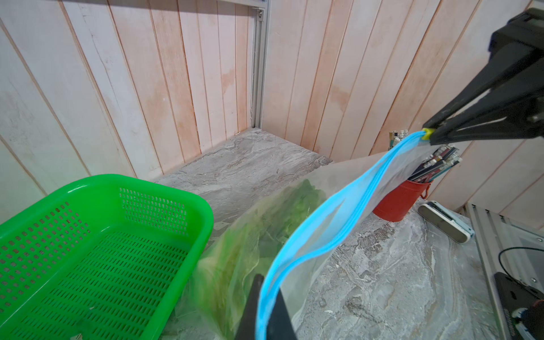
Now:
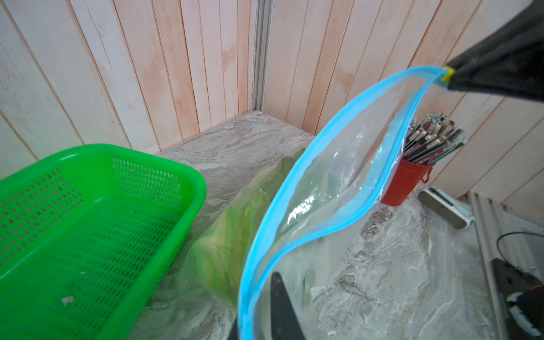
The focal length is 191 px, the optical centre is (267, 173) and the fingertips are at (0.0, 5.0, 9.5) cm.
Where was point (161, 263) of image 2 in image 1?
[174, 296]
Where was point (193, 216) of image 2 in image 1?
[203, 246]
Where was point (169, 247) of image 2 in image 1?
[181, 278]
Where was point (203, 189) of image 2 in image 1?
[210, 217]
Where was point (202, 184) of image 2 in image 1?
[209, 212]
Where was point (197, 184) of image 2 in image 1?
[204, 212]
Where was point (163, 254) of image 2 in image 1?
[176, 287]
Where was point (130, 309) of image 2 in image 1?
out of view
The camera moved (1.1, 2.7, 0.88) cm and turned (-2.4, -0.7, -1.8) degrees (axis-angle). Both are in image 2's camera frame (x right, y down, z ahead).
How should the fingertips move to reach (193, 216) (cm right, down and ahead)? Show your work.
Same point in image 1: (203, 246)
Lens distortion: small, but non-square pixels can throw off triangulation
Depth by eye ≈ 26.4 cm
Right of the camera ≈ -10.2 cm
Down from the camera ≈ 5.6 cm
From the fingertips = (right, down, depth) - fingertips = (-10.2, 5.6, 26.4) - (0.0, 5.0, 9.5) = (-10.2, 0.6, 16.9) cm
Between the fingers? no
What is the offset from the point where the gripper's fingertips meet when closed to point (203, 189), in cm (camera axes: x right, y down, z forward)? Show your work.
Same point in image 1: (210, 217)
Lens distortion: small, but non-square pixels can throw off triangulation
Depth by eye ≈ 29.4 cm
Right of the camera ≈ -9.8 cm
Down from the camera ≈ 2.3 cm
From the fingertips = (right, down, depth) - fingertips = (-9.8, 2.3, 29.4) - (0.0, 5.0, 9.5) = (-9.8, -2.7, 19.9) cm
Between the fingers? no
